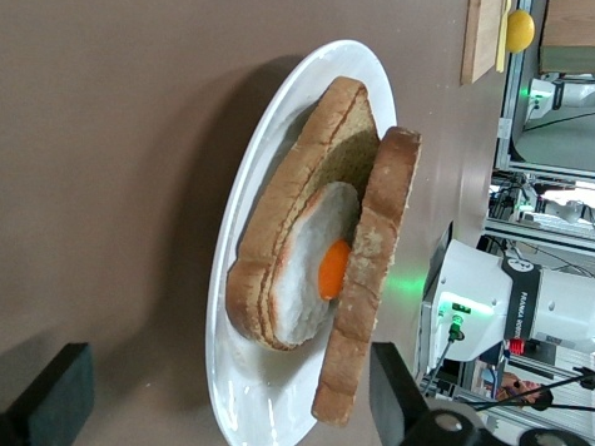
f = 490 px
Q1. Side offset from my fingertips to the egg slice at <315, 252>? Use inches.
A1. right 1.5 in

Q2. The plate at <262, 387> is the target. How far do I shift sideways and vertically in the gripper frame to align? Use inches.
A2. right 0.4 in; down 2.4 in

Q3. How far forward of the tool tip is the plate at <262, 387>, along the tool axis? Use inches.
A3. 3.5 in

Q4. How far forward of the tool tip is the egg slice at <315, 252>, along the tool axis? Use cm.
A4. 8.6 cm

